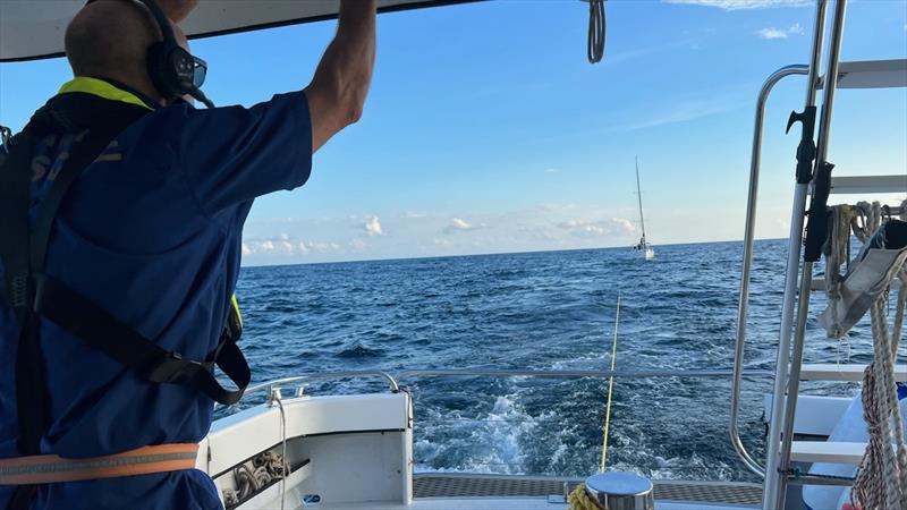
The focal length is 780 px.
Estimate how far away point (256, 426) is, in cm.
249.6
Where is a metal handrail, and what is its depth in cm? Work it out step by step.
Location: (476, 373)
Edge pixels: (249, 387), (771, 373)
Apparent size = √((771 − 249)² + (387 − 373)²) = 522 px
True size ≈ 186.6 cm
Distance from the camera = focal length × true size ÷ apparent size = 780 × 186.6 ÷ 522 = 278.8 cm
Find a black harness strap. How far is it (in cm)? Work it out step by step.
Location: (138, 345)
Edge pixels: (36, 297), (243, 390)
Apparent size = √((243 − 36)² + (390 − 297)²) = 227 px
True size ≈ 27.7 cm
Distance from the camera = focal length × true size ÷ apparent size = 780 × 27.7 ÷ 227 = 95.2 cm
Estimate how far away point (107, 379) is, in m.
0.966
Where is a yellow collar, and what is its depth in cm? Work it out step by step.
Location: (100, 90)
Edge pixels: (65, 83), (150, 108)
Apparent size = √((150 − 65)² + (108 − 83)²) = 89 px
True size ≈ 11.3 cm
Distance from the camera = focal length × true size ÷ apparent size = 780 × 11.3 ÷ 89 = 99.0 cm
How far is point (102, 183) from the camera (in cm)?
95.2
